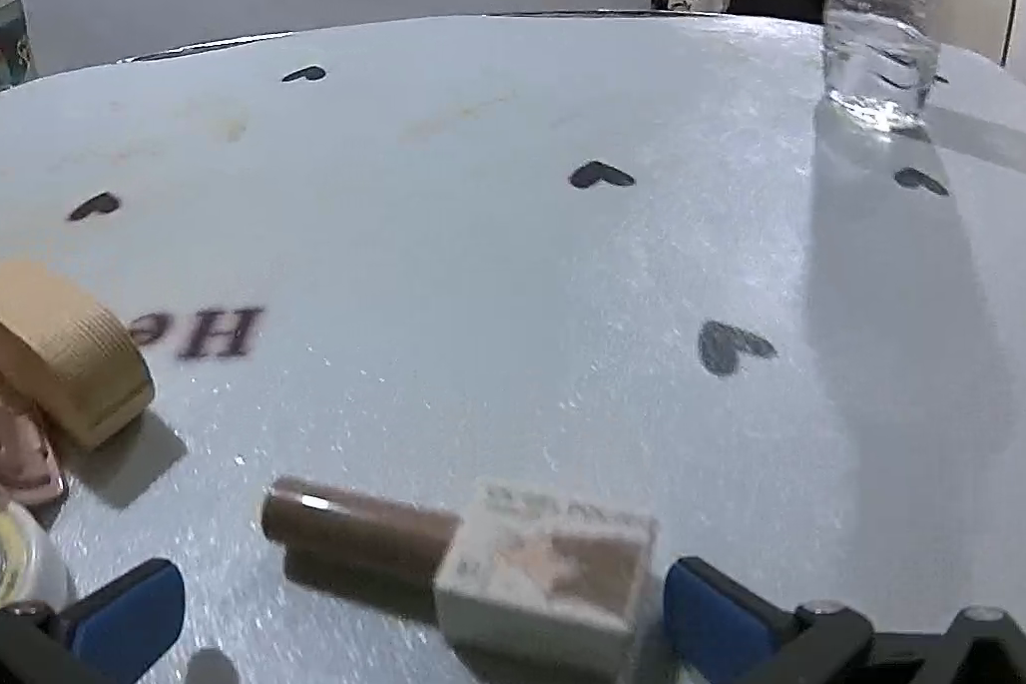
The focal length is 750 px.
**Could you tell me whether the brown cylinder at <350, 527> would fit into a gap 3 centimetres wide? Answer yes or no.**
Yes

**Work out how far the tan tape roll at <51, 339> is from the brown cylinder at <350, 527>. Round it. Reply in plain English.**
My estimate is 10 centimetres.

